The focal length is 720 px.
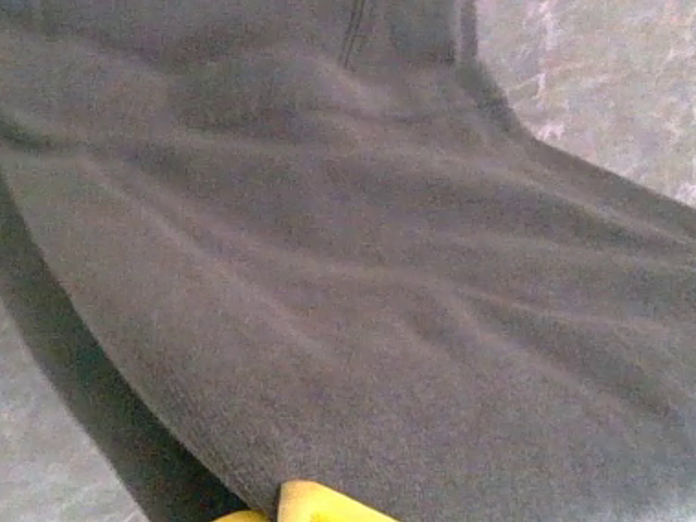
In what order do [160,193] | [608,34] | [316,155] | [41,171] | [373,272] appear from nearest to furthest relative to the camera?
[41,171], [160,193], [373,272], [316,155], [608,34]

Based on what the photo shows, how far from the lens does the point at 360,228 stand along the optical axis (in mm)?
290

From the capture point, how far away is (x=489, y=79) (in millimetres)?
399

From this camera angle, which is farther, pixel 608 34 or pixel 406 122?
pixel 608 34

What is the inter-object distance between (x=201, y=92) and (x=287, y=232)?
0.064 meters

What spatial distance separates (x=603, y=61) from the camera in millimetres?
486

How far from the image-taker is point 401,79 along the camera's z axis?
0.354 meters

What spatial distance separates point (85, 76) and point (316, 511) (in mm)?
209

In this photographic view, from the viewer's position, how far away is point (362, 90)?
1.099 ft

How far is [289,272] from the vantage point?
10.09 inches

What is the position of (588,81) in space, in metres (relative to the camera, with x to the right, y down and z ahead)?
(0.150, -0.113, 0.474)

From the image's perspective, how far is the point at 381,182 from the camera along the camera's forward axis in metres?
0.309

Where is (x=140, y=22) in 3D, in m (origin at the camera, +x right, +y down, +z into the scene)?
(-0.078, -0.090, 0.265)

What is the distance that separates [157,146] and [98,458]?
0.376 ft

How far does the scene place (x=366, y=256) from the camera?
280 millimetres

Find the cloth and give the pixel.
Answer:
(421, 295)

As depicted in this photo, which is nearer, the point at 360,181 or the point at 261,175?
the point at 261,175

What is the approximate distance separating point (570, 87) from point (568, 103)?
1.1 centimetres
